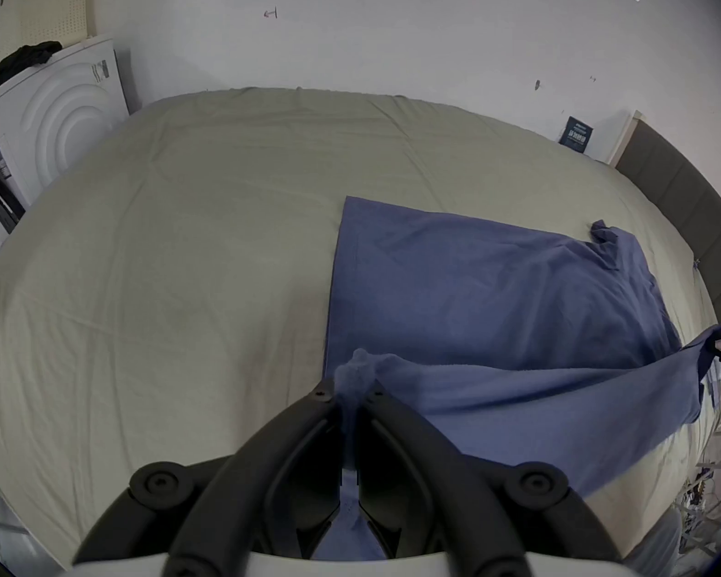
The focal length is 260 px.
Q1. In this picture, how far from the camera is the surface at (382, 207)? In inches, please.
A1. 12.0

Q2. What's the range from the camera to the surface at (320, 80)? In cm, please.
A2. 70.0

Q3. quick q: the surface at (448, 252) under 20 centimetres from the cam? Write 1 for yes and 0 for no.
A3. 0

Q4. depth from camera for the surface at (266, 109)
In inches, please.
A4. 19.2

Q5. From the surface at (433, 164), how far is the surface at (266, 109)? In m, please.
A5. 0.415

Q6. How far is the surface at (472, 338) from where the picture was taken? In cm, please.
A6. 22.1

